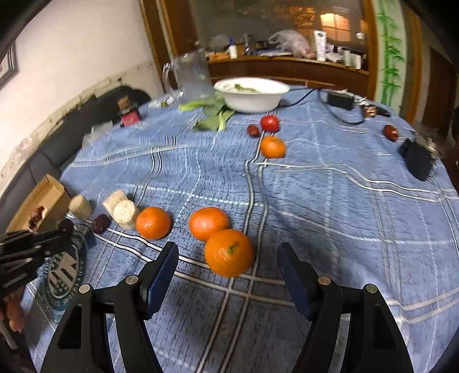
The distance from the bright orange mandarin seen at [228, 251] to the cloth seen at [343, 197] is 13 cm.
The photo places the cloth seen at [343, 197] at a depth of 15 cm.
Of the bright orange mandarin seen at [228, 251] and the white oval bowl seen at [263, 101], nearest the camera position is the bright orange mandarin.
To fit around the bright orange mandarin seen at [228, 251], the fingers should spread 3 cm.
